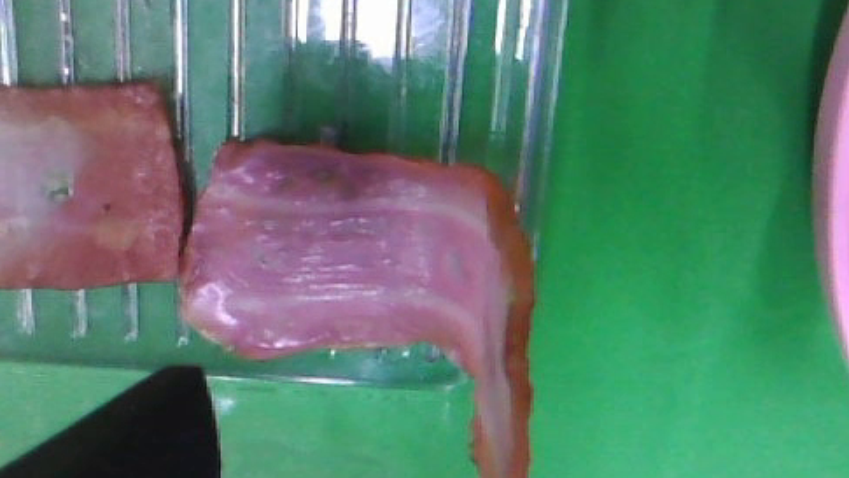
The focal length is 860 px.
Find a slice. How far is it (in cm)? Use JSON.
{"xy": [90, 179], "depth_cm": 17.7}
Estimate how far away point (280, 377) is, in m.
0.199
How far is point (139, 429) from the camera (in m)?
0.099
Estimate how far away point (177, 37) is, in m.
0.175
